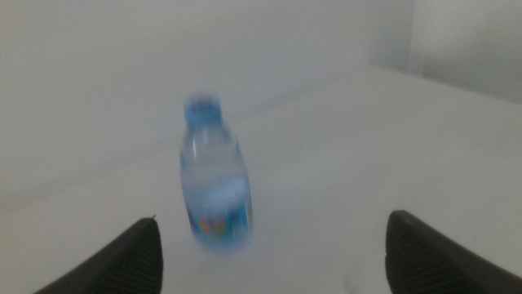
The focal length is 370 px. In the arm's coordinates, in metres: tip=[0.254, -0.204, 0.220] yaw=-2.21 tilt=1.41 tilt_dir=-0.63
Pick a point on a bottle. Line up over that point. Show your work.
Bottle: pixel (222, 221)
Spot straight below the gripper: below the image
Gap right in the image ≈ -0.050 m
Gap up in the image ≈ 0.178 m
Image right, in the arm's axes = (cos(yaw), sin(yaw)) = (cos(-2.21), sin(-2.21)) = (-0.597, -0.803)
Image up, in the arm's axes = (-sin(yaw), cos(yaw)) = (0.803, -0.597)
Move = gap right × image right + gap up × image up = -0.050 × (-0.597, -0.803) + 0.178 × (0.803, -0.597) = (0.173, -0.066) m
New position = tip + move = (0.254, -0.204) + (0.173, -0.066) = (0.427, -0.270) m
Length of the move = √(0.173² + (-0.066)²) = 0.185 m
Lined up before the move (within 0.02 m)? 0.185 ≥ 0.02, so no
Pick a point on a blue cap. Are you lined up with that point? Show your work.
Blue cap: pixel (205, 115)
Spot straight below the gripper: below the image
Gap right in the image ≈ -0.052 m
Gap up in the image ≈ 0.193 m
Image right, in the arm's axes = (cos(yaw), sin(yaw)) = (cos(-2.21), sin(-2.21)) = (-0.597, -0.803)
Image up, in the arm's axes = (-sin(yaw), cos(yaw)) = (0.803, -0.597)
Move = gap right × image right + gap up × image up = -0.052 × (-0.597, -0.803) + 0.193 × (0.803, -0.597) = (0.186, -0.073) m
New position = tip + move = (0.254, -0.204) + (0.186, -0.073) = (0.440, -0.277) m
Length of the move = √(0.186² + (-0.073)²) = 0.200 m
Lined up (within 0.02 m)? 0.200 ≥ 0.02, so no
